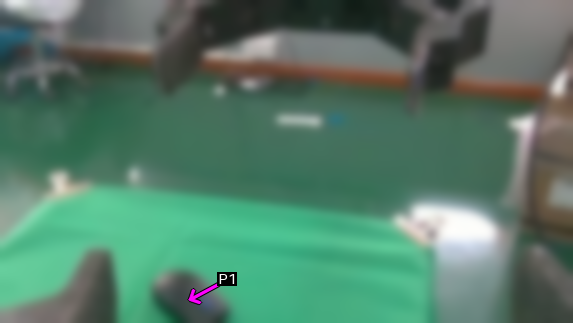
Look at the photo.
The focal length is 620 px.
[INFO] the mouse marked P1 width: 0.059 m
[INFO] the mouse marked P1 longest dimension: 0.092 m
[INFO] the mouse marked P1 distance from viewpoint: 0.716 m
